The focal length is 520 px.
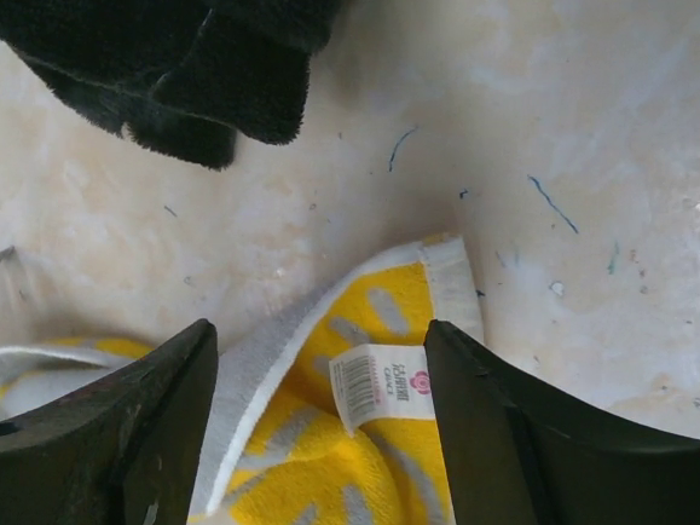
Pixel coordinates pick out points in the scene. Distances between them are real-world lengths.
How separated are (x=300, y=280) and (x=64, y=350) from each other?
11.5 centimetres

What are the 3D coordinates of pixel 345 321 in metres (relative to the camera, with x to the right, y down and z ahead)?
(-0.002, 0.022, 0.195)

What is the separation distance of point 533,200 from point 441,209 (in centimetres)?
3.0

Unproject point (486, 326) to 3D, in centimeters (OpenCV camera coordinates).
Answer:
(4.8, 2.2, 18.7)

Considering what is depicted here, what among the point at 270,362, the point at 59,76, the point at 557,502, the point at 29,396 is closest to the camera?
the point at 557,502

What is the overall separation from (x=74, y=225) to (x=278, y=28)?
162 mm

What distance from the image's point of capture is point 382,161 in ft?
0.62

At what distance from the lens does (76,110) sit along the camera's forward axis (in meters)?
0.22

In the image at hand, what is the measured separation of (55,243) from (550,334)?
0.23 metres

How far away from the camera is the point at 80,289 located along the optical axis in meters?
0.25

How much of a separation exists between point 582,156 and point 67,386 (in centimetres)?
22.9

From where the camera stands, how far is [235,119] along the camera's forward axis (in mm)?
152

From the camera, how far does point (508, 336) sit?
185 millimetres

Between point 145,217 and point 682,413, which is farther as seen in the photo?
point 145,217

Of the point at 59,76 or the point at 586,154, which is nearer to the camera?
the point at 586,154

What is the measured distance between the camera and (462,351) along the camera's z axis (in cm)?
11.5

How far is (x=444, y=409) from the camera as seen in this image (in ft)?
0.41

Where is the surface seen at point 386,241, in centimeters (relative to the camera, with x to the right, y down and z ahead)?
(1.3, -0.8, 19.3)

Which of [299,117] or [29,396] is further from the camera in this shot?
[29,396]

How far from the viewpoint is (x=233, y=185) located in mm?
210

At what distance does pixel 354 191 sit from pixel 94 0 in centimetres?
10.4

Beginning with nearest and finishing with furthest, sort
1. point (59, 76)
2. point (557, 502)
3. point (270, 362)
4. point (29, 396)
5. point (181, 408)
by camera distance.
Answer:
1. point (557, 502)
2. point (181, 408)
3. point (270, 362)
4. point (59, 76)
5. point (29, 396)

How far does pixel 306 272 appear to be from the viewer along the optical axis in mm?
206
